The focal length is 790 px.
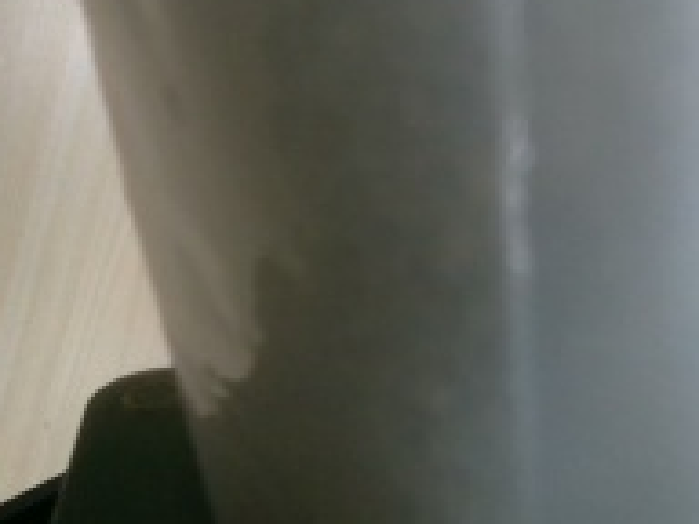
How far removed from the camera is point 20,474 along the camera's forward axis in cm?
21.1

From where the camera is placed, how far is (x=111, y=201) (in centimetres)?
21.1

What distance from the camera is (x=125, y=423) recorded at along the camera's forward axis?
7.8 cm

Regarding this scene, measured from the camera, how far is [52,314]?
8.03 inches

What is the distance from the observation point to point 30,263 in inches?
7.60

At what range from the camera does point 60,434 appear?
219 mm

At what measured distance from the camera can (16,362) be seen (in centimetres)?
19.9

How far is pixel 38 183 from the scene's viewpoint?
7.41 inches

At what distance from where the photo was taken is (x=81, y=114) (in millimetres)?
192
